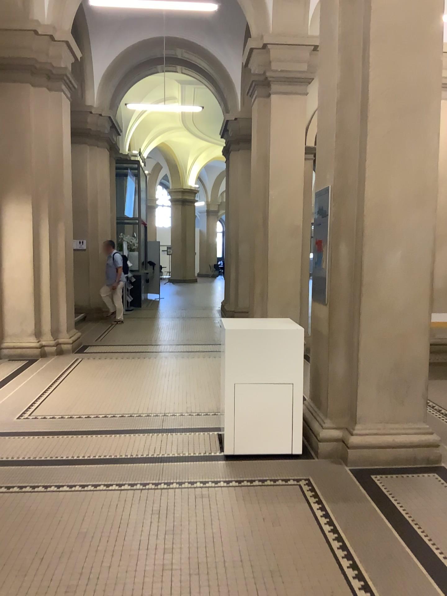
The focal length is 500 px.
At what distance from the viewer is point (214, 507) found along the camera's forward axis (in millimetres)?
3023

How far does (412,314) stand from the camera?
12.0 ft

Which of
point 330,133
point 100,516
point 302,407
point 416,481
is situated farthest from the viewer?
point 302,407

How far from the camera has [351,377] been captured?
3.76m

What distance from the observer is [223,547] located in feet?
8.59

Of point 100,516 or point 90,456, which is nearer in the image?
point 100,516

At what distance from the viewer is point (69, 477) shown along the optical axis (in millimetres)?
3406

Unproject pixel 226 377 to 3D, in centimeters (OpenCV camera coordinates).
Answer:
(2, 65, 374)

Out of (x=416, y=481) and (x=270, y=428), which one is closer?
(x=416, y=481)

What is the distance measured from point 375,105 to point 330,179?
593mm

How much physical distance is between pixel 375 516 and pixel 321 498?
35 cm

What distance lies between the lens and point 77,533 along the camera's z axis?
2.73 metres

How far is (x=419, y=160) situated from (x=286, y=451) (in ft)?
7.71

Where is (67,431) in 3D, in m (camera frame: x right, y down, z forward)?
(-1.33, 1.19, 4.25)

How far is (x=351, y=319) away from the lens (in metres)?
3.71

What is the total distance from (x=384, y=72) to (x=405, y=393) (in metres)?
2.35

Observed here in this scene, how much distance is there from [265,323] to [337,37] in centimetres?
219

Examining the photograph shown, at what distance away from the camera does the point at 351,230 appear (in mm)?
3668

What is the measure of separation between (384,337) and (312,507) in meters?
1.34

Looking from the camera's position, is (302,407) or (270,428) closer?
(270,428)

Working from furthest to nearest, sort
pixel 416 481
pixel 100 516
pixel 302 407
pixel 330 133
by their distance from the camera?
1. pixel 302 407
2. pixel 330 133
3. pixel 416 481
4. pixel 100 516

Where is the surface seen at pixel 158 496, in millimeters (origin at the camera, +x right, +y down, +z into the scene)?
(-410, 1306, 3168)

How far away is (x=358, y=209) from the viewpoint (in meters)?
3.61
